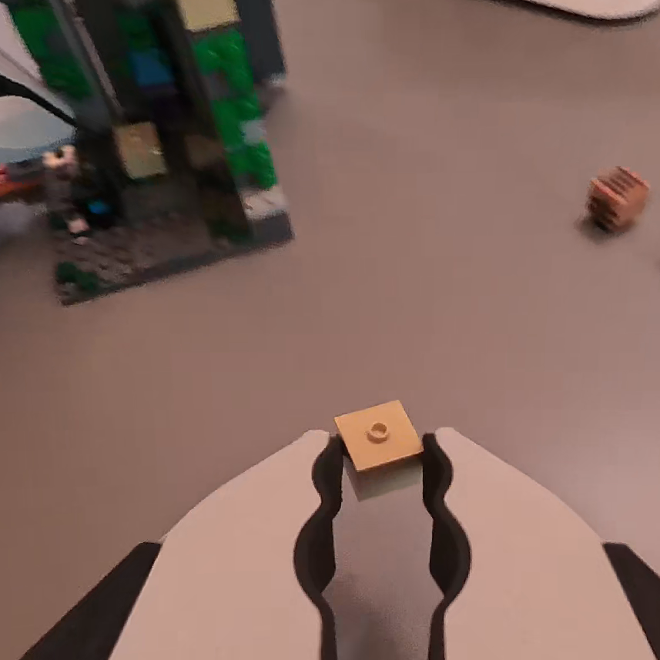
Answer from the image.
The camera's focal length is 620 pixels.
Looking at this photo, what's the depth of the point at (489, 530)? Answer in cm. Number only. 9.1
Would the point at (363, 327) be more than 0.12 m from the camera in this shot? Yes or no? Yes
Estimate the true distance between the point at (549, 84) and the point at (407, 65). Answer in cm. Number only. 7.0
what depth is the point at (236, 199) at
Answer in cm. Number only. 28.5
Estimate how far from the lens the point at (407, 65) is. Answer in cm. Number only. 34.4
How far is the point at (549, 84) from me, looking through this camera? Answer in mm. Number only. 319
